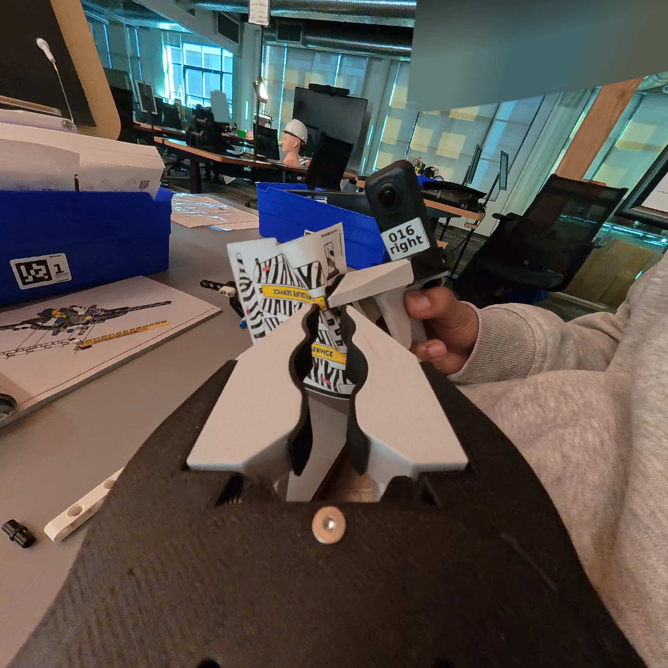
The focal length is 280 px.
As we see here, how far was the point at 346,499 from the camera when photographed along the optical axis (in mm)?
183

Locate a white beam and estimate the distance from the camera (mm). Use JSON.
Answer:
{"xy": [79, 506], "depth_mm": 141}

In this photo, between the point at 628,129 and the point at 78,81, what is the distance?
279.91 inches

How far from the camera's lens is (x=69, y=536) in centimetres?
13.7

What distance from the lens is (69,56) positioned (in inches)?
14.45

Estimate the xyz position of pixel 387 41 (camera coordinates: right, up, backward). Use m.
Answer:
(0.952, 5.219, -4.996)

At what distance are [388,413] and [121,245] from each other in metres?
0.374

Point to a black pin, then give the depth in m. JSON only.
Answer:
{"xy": [18, 533], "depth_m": 0.130}

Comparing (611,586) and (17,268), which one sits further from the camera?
(17,268)

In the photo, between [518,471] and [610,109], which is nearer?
[518,471]

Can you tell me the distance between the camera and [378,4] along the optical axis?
13.129 feet

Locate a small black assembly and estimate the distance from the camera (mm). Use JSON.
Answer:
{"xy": [224, 289], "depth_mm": 301}

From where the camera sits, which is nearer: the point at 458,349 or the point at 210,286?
the point at 458,349

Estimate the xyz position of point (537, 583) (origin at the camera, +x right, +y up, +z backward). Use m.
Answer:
(0.032, -0.039, -0.044)

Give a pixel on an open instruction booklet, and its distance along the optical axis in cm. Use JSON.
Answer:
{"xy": [90, 325], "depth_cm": 26.0}

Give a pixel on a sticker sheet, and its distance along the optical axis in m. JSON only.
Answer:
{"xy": [278, 281], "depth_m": 0.152}

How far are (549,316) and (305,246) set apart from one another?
24.5 cm

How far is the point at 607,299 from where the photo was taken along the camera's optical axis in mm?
3623

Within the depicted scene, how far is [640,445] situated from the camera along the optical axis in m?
0.102

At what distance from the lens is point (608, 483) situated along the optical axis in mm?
112

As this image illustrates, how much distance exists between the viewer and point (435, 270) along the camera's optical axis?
189 millimetres

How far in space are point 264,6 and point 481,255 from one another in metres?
2.493
